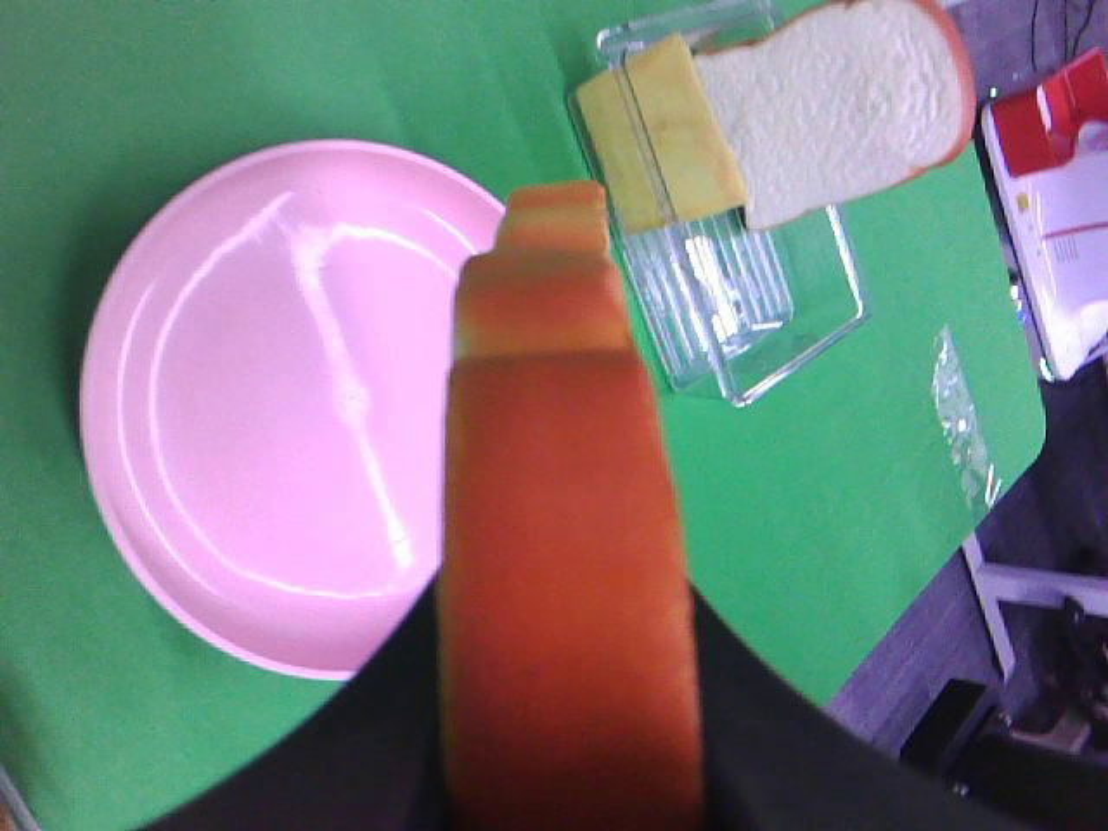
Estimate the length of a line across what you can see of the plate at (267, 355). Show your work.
Physical size ≈ 18.6 cm
Edge pixels: (227, 652), (318, 142)
Apparent size = √((318 - 227)² + (652 - 142)²) = 518 px
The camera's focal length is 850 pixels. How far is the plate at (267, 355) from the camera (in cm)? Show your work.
Distance from the camera = focal length × physical size / apparent size = 850 × 18.6 / 518 = 30.5 cm
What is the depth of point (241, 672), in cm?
32.7
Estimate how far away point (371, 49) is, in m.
0.378
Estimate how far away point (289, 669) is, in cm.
30.0
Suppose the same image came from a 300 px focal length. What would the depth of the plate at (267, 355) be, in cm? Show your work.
Distance from the camera = focal length × physical size / apparent size = 300 × 18.6 / 518 = 10.8 cm
